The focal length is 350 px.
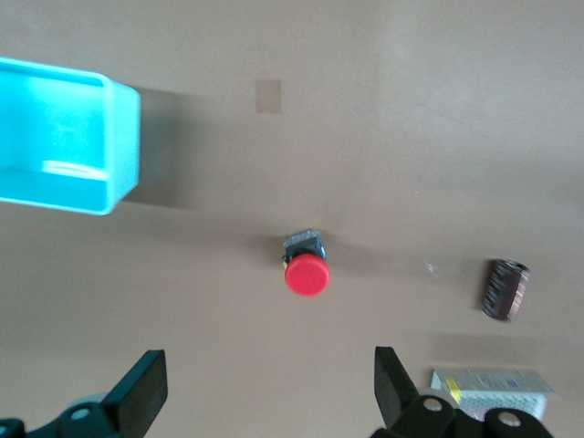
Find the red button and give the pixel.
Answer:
(307, 272)

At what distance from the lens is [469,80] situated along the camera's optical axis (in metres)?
0.33

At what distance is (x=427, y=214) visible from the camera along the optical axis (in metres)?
0.36

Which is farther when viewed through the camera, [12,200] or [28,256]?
[28,256]

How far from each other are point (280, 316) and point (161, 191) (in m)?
0.19

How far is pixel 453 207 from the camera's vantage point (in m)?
0.36

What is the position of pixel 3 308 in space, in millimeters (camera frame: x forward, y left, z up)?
(389, 323, -95)

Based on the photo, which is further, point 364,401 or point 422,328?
point 364,401

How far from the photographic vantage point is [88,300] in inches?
15.29

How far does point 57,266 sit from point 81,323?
2.82 inches

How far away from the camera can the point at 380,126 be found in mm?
337

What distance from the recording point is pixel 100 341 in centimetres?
40.5

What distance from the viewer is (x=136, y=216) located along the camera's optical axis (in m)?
0.36

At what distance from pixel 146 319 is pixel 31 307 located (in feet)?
0.41

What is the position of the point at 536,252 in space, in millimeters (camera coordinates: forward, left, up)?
(381, -262, -32)

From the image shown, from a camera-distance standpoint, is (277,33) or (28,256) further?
(28,256)

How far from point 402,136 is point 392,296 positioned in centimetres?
17.4

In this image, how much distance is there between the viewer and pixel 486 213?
14.39 inches
